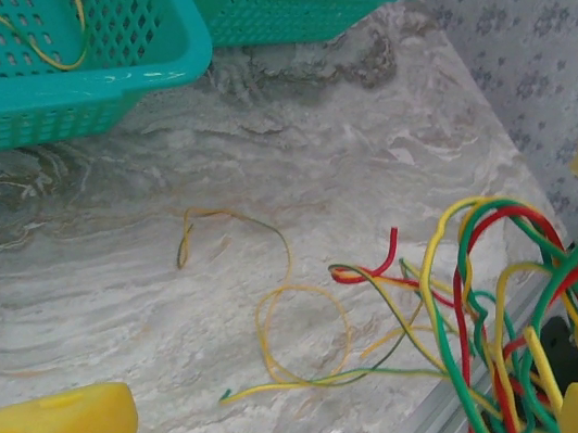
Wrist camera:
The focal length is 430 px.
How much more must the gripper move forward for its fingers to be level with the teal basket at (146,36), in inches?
8.6 inches
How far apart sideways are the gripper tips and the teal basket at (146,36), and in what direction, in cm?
left by 12.3 centimeters
